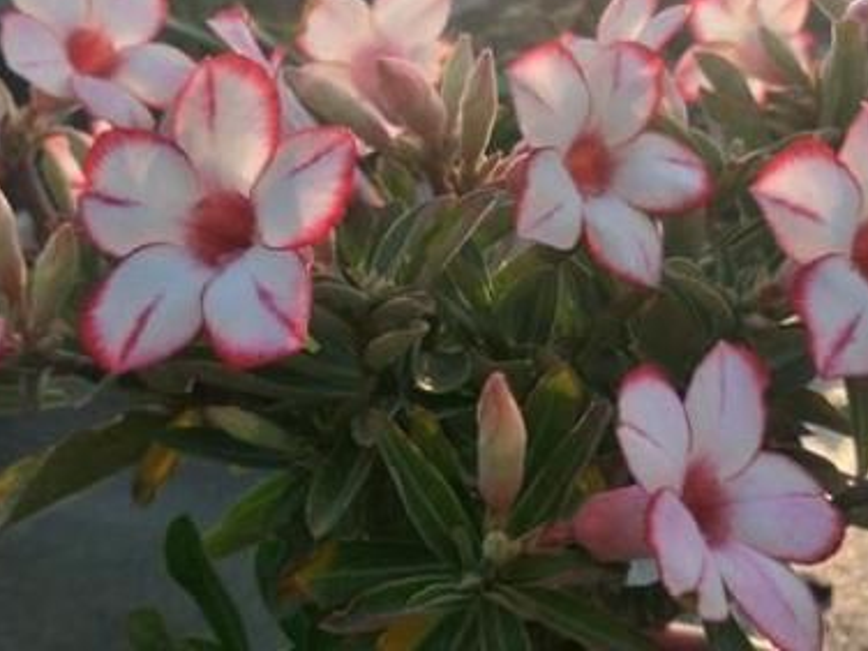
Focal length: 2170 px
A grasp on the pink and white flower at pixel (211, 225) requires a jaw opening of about 7 cm.
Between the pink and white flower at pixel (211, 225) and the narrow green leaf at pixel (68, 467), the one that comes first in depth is the pink and white flower.
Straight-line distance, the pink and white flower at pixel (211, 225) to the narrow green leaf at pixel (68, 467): 10 cm.
